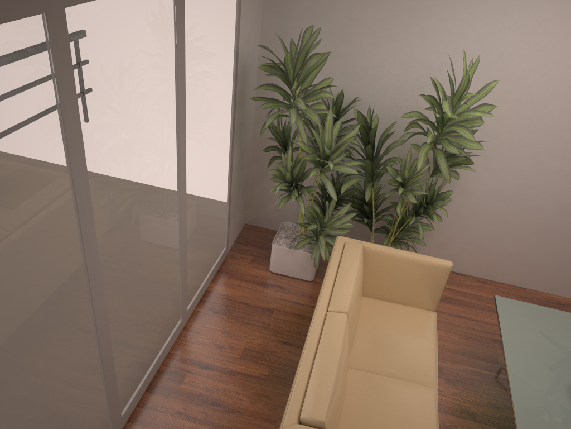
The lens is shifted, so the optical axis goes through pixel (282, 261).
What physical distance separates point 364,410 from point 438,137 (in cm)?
198

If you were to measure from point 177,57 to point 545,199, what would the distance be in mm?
3311

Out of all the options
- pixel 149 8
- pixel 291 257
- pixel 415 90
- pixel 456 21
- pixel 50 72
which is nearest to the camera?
pixel 50 72

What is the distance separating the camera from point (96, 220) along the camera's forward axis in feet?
7.21

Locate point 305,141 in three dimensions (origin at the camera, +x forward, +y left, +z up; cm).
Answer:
(358, -17, 88)

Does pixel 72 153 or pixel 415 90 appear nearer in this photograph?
pixel 72 153

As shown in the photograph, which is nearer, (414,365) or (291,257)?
(414,365)

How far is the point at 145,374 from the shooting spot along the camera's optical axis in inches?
129

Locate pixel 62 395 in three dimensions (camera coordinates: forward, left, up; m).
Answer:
(2.27, 1.01, -0.61)

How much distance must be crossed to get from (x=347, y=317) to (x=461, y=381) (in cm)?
139

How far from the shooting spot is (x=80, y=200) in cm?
202

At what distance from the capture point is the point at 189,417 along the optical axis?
3.21 meters

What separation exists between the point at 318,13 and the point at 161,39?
1900 millimetres

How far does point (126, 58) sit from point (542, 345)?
3047 mm

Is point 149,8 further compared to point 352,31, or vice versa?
point 352,31

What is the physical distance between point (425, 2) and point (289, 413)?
10.2ft

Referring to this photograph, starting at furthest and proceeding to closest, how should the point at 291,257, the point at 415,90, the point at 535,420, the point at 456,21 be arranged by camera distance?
the point at 291,257 > the point at 415,90 > the point at 456,21 > the point at 535,420

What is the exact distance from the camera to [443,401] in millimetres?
3547

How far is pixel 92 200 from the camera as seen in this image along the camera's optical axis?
6.99ft

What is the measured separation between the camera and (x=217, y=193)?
391 centimetres

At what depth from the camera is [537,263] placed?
4596 mm

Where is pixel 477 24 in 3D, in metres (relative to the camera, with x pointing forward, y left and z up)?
(3.64, -1.45, 1.75)

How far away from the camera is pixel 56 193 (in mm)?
1871
